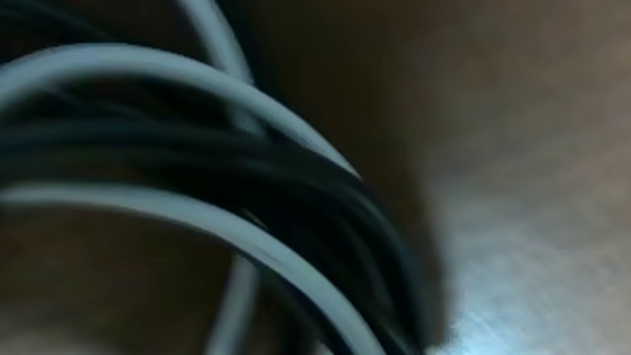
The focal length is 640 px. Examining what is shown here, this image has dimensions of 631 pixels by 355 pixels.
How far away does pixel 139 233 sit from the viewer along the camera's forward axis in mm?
98

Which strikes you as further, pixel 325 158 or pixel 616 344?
pixel 616 344

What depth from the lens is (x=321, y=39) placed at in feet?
0.304

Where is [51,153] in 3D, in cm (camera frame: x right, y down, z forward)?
(-3.1, -0.3, 8.0)

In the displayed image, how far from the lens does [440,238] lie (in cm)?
10.0

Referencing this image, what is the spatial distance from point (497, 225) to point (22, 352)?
0.251 ft

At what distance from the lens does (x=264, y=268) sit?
0.081 m

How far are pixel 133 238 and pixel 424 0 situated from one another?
5.5 cm

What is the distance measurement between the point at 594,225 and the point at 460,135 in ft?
0.094

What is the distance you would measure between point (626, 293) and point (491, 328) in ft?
0.082

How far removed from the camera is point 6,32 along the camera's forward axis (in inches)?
3.54

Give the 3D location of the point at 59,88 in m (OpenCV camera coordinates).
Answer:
(-0.031, -0.011, 0.084)

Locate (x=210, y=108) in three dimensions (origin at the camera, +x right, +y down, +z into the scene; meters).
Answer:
(-0.013, -0.009, 0.086)

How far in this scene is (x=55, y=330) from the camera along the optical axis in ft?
0.334

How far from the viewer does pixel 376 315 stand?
0.083 meters

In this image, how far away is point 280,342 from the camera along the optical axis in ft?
0.339

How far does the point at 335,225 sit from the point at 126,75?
1.25 inches

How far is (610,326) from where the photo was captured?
10.5 centimetres

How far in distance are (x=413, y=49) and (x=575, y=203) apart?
0.037 metres
